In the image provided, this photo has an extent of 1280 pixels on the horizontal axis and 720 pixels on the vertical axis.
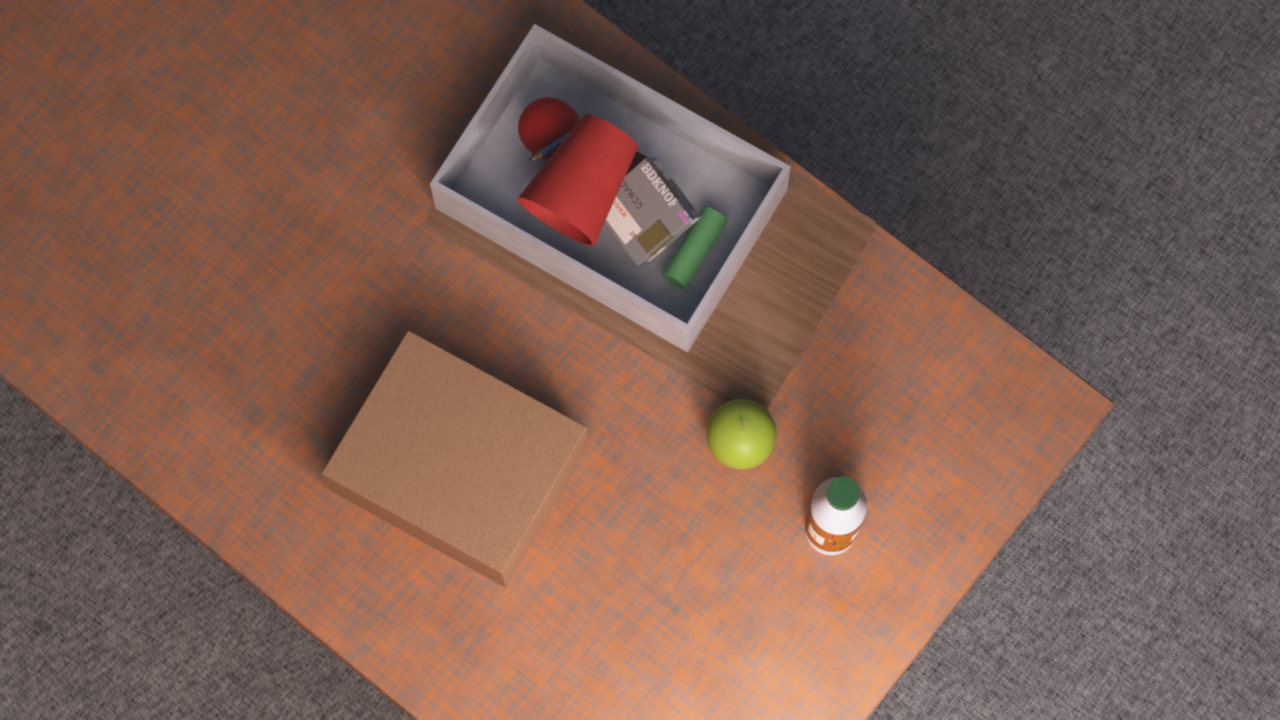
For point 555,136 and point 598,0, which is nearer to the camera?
point 555,136

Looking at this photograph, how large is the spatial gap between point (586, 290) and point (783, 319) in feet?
0.661

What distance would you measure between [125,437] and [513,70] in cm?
53.7

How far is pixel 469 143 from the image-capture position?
2657mm

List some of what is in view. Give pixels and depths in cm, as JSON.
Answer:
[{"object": "bottle", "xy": [835, 515], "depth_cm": 246.8}, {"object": "cup", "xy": [581, 180], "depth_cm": 255.9}]

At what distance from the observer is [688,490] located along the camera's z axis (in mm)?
2616

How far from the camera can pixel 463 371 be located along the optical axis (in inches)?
101.12

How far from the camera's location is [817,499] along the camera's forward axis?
8.149ft

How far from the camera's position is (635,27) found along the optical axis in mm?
3400

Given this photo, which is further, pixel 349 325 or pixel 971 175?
pixel 971 175

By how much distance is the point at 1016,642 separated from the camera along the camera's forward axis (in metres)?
3.184

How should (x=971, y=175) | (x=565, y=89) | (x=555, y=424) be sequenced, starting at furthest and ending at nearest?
(x=971, y=175), (x=565, y=89), (x=555, y=424)

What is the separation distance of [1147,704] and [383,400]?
1.116 m

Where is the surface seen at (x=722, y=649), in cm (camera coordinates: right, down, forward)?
(8.1, 28.3, 257.3)

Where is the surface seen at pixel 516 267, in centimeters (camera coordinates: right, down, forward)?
(-12.6, -9.4, 267.7)

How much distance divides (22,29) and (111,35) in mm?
94

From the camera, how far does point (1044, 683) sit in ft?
10.404

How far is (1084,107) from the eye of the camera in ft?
11.058
